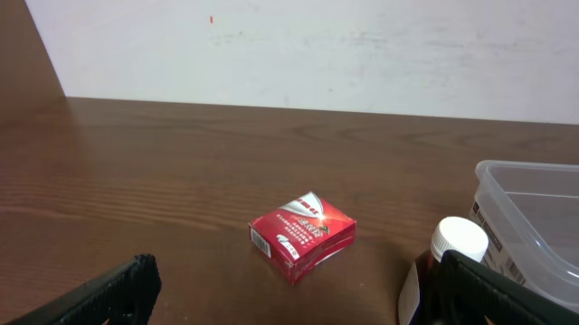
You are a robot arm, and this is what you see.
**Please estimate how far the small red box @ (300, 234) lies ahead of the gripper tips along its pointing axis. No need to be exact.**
About 15 centimeters.

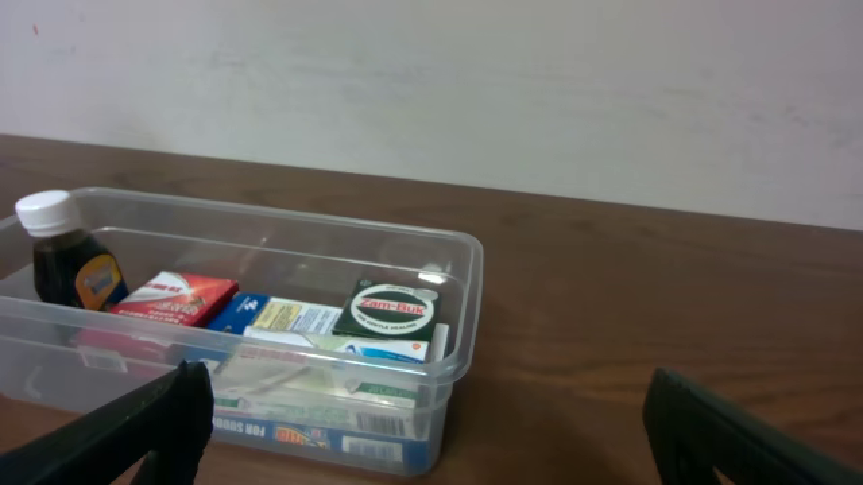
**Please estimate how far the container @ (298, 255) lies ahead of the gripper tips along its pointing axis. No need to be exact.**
About 23 centimeters.

